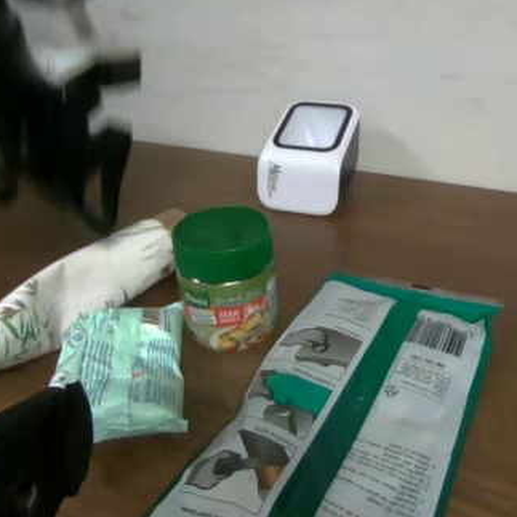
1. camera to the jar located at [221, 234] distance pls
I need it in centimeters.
Estimated at 34.0 centimeters.
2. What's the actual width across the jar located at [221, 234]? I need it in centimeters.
Just about 6.1 centimeters.
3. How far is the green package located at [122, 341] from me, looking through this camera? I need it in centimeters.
It's roughly 32.6 centimeters from the lens.
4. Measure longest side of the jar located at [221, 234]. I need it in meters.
It's about 0.098 meters long.
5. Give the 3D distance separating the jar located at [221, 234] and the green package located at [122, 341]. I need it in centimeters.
They're about 9.1 centimeters apart.
